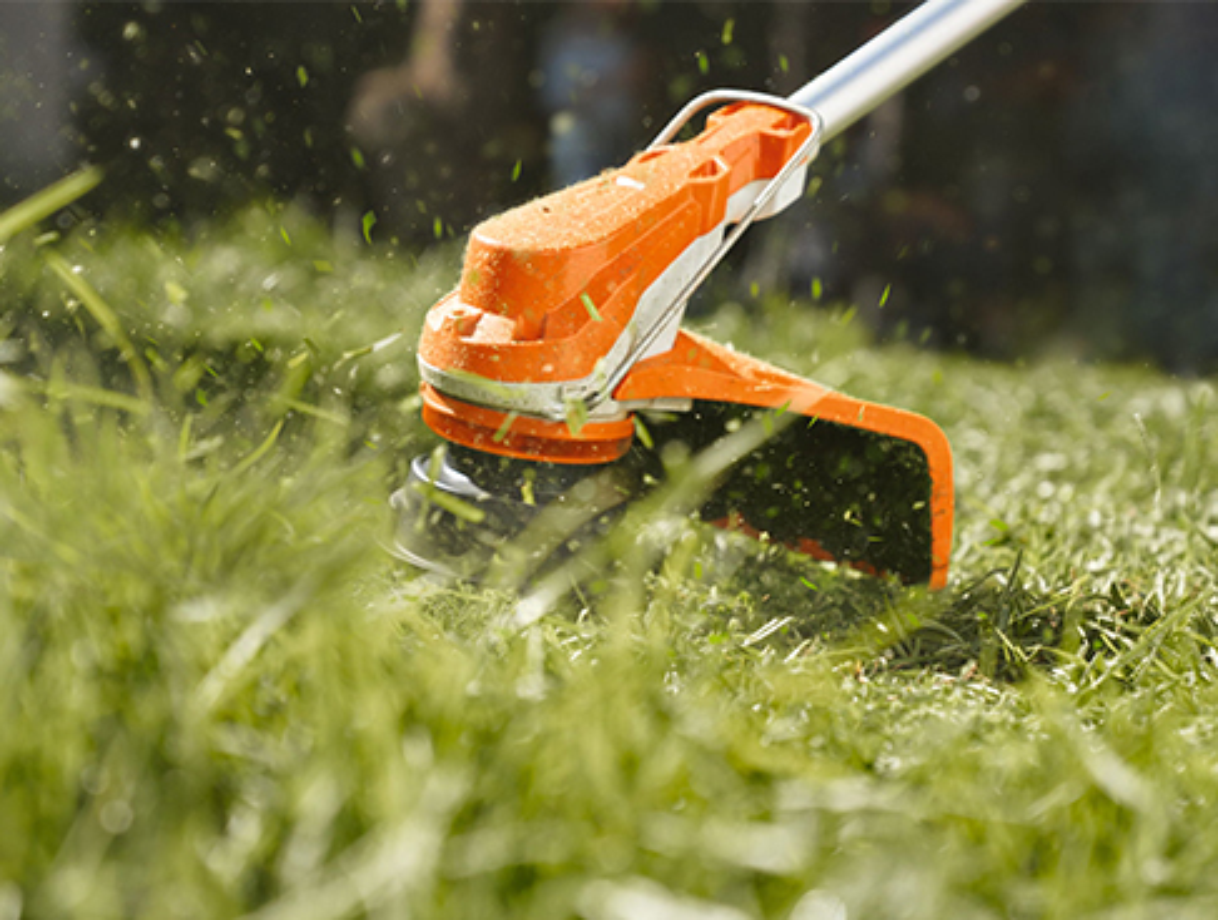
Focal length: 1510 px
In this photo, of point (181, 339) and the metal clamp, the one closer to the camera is the metal clamp.
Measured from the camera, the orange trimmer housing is 70.2 cm away.
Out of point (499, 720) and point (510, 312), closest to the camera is point (499, 720).
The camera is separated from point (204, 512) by 55.1 cm.
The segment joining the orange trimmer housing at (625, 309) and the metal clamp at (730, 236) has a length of 7.5 cm.
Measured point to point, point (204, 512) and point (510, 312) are 19.5 cm apart.
